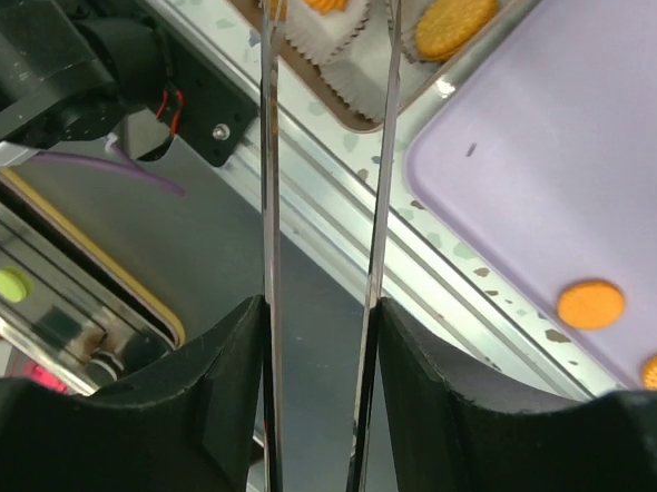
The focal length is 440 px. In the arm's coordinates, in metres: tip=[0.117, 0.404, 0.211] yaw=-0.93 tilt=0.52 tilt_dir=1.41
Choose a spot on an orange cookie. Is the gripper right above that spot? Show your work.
Orange cookie: pixel (589, 306)
Going straight down, the gripper lands at: (427, 154)
Offset right in the picture ≈ 0.128 m
Offset up in the picture ≈ -0.096 m
Picture right, in the arm's axes = (cos(yaw), sin(yaw)) = (cos(-0.93), sin(-0.93)) = (0.598, -0.802)
Picture up, in the arm's axes = (-sin(yaw), cos(yaw)) = (0.802, 0.598)
Move = offset right · picture right + offset up · picture up = 0.128 · (0.598, -0.802) + (-0.096) · (0.802, 0.598) = (0.000, -0.160) m
Target = tip + move = (0.117, 0.404) + (0.000, -0.160) = (0.117, 0.244) m
Length of the move = √(0.000² + (-0.160)²) = 0.160 m
Lined up (within 0.02 m)? 0.160 ≥ 0.02, so no
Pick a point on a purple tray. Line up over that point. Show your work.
Purple tray: pixel (545, 161)
Going straight down, the gripper lands at: (427, 154)
Offset right in the picture ≈ 0.075 m
Offset up in the picture ≈ 0.004 m
Picture right, in the arm's axes = (cos(yaw), sin(yaw)) = (cos(-0.93), sin(-0.93)) = (0.598, -0.802)
Picture up, in the arm's axes = (-sin(yaw), cos(yaw)) = (0.802, 0.598)
Move = offset right · picture right + offset up · picture up = 0.075 · (0.598, -0.802) + 0.004 · (0.802, 0.598) = (0.048, -0.058) m
Target = tip + move = (0.117, 0.404) + (0.048, -0.058) = (0.165, 0.346) m
Length of the move = √(0.048² + (-0.058)²) = 0.075 m
Lined up to begin with (within 0.02 m)? 0.075 ≥ 0.02, so no
